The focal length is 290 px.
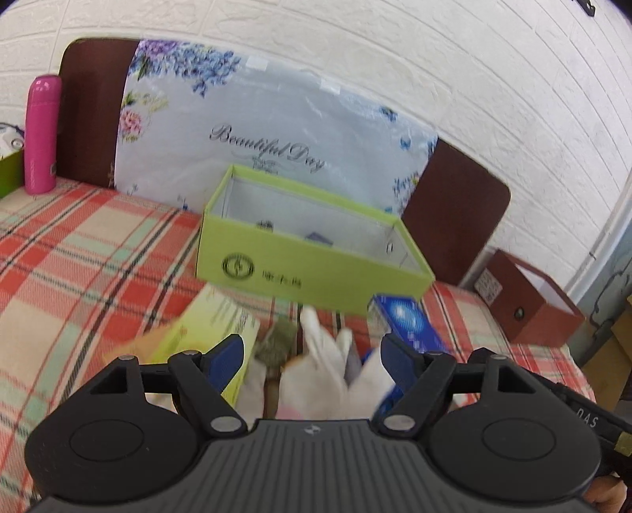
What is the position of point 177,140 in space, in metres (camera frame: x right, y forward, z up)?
(-0.199, 0.372, 0.187)

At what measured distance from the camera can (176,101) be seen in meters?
0.337

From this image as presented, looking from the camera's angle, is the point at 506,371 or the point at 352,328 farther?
the point at 352,328

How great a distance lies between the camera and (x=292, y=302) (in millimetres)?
349

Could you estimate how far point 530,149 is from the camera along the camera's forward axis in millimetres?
427

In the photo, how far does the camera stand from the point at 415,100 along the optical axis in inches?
15.17

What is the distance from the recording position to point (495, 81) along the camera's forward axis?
0.356 m

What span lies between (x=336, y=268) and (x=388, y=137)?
228mm

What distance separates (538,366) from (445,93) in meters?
0.543

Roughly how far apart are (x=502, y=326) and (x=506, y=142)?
1.166ft

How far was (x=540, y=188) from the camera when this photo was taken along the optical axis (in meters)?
0.477

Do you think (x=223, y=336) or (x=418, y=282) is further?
(x=418, y=282)

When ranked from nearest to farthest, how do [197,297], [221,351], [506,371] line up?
[506,371] < [221,351] < [197,297]

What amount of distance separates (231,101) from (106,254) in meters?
0.260

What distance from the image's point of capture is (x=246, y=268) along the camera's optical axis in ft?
1.029

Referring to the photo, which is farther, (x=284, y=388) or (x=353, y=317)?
(x=353, y=317)

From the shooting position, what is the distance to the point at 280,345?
25.7cm

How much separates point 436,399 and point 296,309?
28.1 centimetres

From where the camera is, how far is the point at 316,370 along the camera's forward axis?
9.25 inches

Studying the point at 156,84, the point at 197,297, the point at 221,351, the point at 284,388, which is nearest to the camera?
the point at 221,351

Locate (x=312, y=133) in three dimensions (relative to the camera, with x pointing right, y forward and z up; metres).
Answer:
(0.001, 0.388, 0.190)

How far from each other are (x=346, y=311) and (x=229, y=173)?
0.243 metres

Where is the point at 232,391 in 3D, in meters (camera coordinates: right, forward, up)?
(-0.055, 0.187, -0.087)
